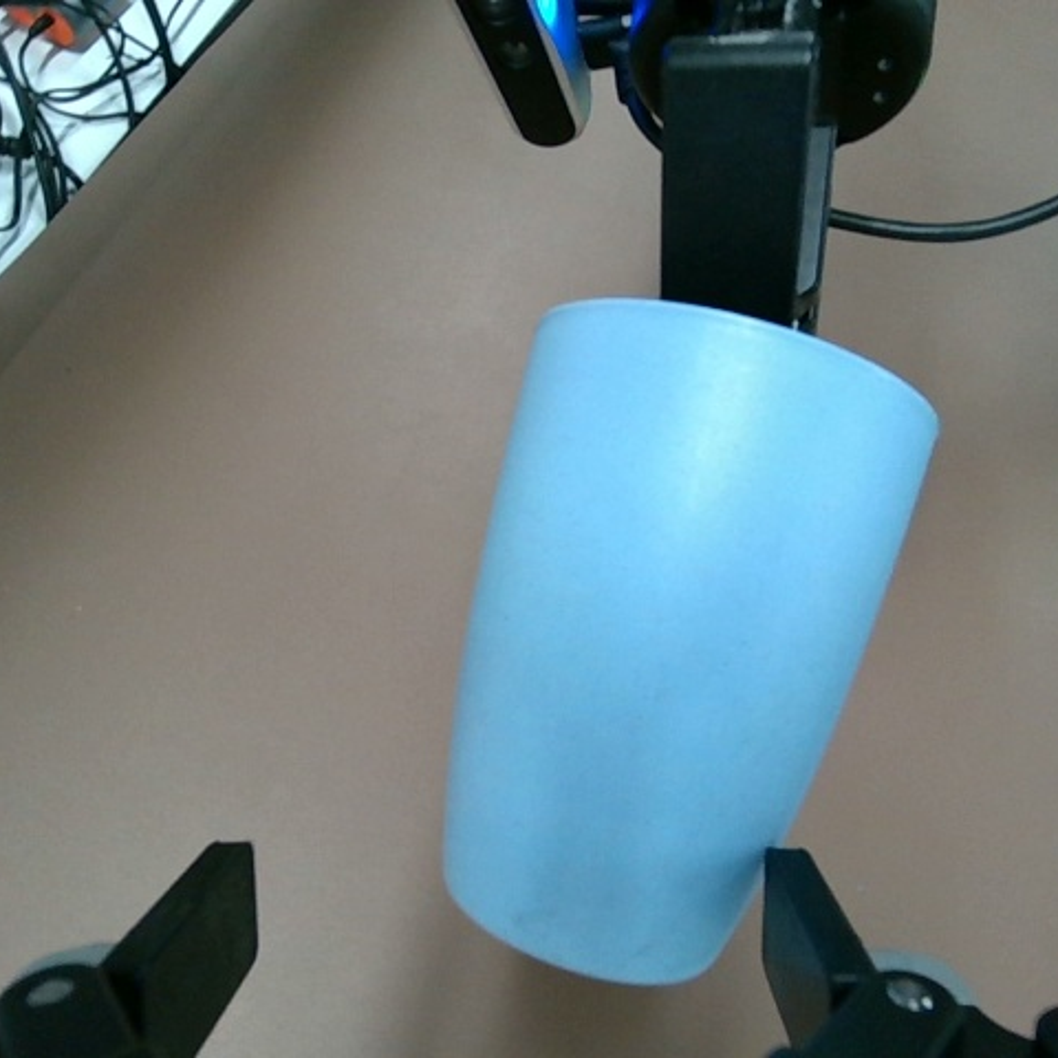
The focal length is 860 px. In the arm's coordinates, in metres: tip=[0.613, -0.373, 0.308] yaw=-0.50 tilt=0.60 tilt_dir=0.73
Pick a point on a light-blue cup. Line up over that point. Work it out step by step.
Light-blue cup: pixel (713, 474)
Going straight down, the gripper lands at: (511, 861)
Gap right in the image: about 0.022 m
Gap up in the image: about 0.050 m
Image right, in the arm's axes = (cos(yaw), sin(yaw)) = (cos(-0.50), sin(-0.50)) = (0.878, -0.479)
Image up, in the arm's axes = (-sin(yaw), cos(yaw)) = (0.479, 0.878)
Move = gap right * image right + gap up * image up = 0.022 * (0.878, -0.479) + 0.050 * (0.479, 0.878) = (0.043, 0.033) m
Goal = tip + move = (0.613, -0.373) + (0.043, 0.033) = (0.656, -0.340) m
Length of the move = sqrt(0.043^2 + 0.033^2) = 0.054 m
Lined up already (within 0.02 m)? 0.054 >= 0.02, so no
